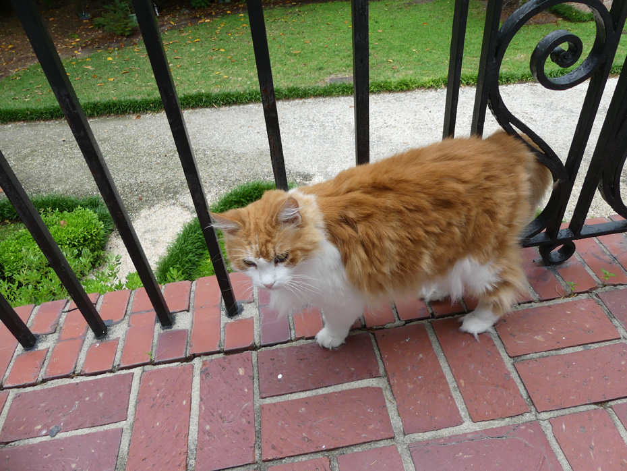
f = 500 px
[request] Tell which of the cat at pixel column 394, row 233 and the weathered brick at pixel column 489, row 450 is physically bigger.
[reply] the cat
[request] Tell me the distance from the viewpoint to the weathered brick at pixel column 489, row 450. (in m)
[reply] approximately 0.693 meters
